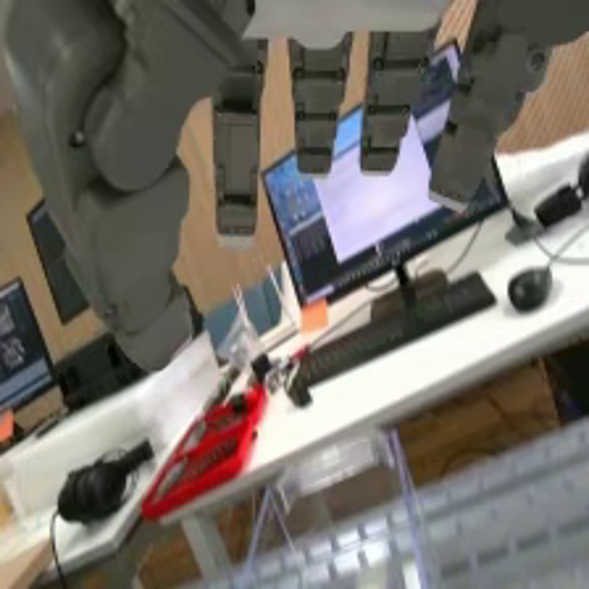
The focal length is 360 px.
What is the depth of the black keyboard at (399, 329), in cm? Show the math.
Actual span ≈ 43.2 cm
Endpoints: (288, 388), (486, 284)
Apparent span = √((486 - 288)² + (388 - 284)²) = 224 px
Distance = focal length · actual span / apparent span = 360 · 43.2 / 224 = 69.4 cm
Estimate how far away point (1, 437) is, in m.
1.26
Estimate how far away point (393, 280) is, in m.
1.14
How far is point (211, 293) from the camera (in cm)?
296.1
